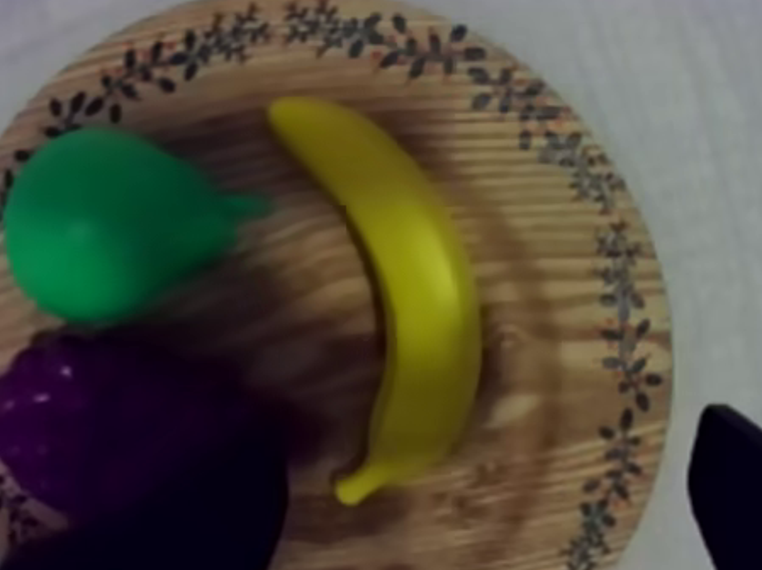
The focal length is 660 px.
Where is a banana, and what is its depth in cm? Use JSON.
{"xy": [360, 167], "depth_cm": 22.8}
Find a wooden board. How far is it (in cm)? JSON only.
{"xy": [508, 530], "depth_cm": 28.3}
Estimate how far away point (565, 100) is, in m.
0.28
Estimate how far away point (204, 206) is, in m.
0.22
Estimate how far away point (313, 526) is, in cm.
26.6
